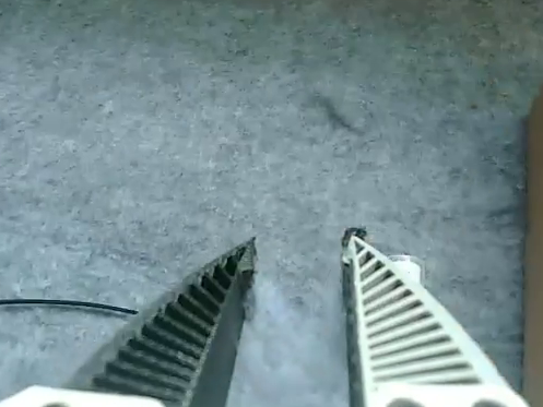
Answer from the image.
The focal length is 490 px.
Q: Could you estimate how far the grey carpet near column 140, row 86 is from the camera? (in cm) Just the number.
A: 28.0
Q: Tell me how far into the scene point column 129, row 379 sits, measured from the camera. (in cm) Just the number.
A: 8.7
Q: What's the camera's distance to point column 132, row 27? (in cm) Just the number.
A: 30.2
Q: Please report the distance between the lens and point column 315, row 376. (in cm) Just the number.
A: 20.2
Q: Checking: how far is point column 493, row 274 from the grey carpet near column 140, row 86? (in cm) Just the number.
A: 20.7
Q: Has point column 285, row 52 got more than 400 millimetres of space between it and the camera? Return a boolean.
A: False
